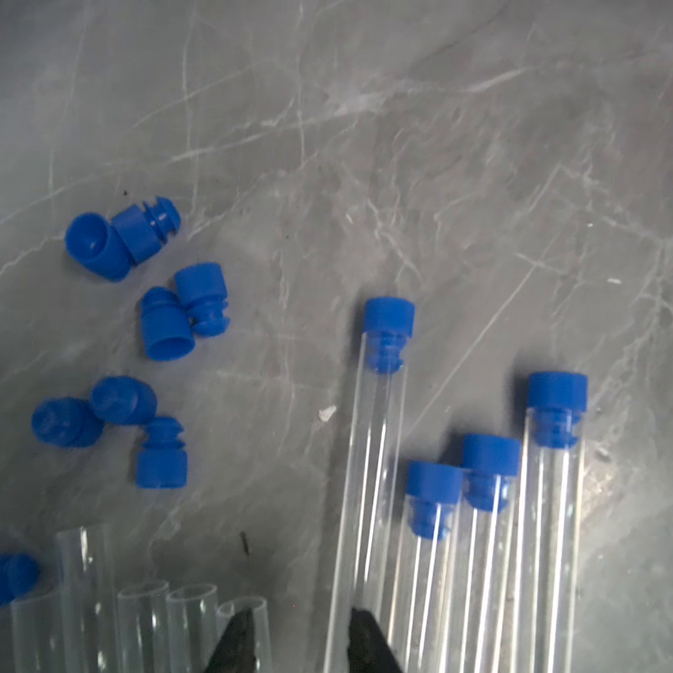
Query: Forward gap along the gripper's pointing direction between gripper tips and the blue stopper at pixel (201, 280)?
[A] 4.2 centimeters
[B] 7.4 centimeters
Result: [B]
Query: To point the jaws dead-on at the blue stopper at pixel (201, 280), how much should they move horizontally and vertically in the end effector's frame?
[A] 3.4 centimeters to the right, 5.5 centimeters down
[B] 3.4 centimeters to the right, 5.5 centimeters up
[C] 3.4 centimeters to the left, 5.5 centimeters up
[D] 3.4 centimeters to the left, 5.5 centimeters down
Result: [C]
